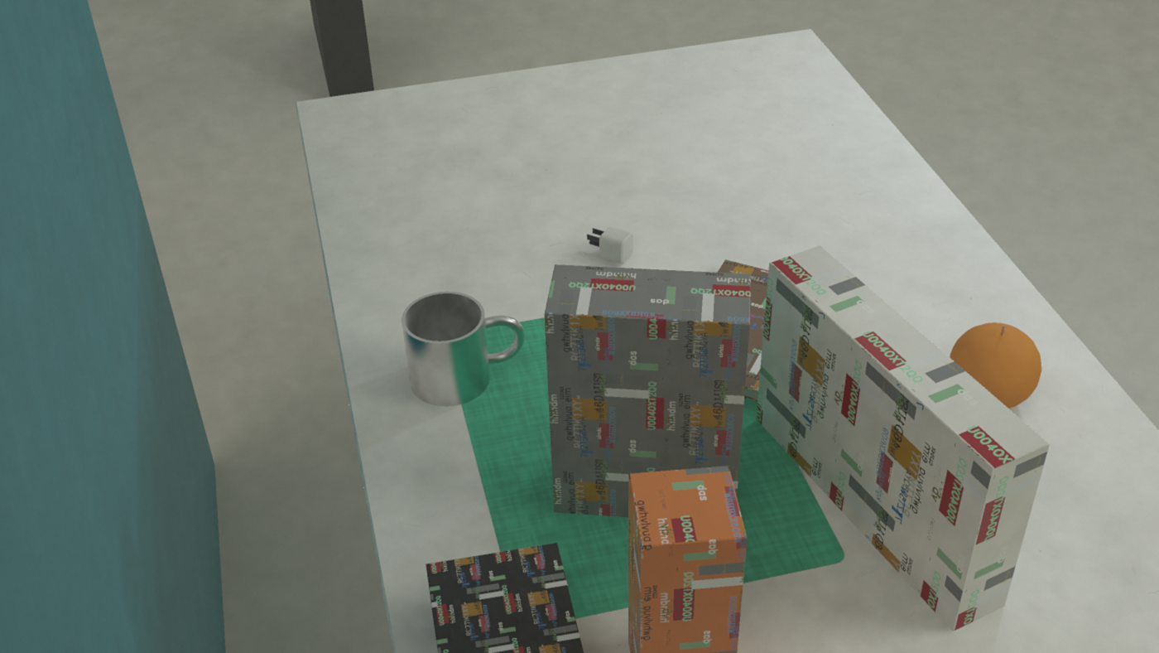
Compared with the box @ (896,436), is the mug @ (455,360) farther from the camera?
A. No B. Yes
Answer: B. Yes
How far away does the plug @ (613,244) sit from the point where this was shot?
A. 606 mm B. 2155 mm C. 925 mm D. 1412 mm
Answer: D. 1412 mm
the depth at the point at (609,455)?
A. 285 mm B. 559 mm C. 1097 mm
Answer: C. 1097 mm
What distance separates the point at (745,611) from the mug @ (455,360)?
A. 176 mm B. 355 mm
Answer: B. 355 mm
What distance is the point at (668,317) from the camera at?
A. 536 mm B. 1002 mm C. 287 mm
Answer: B. 1002 mm
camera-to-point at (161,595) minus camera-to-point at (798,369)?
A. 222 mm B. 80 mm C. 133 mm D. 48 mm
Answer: A. 222 mm
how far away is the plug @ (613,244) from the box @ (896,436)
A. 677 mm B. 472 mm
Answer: B. 472 mm
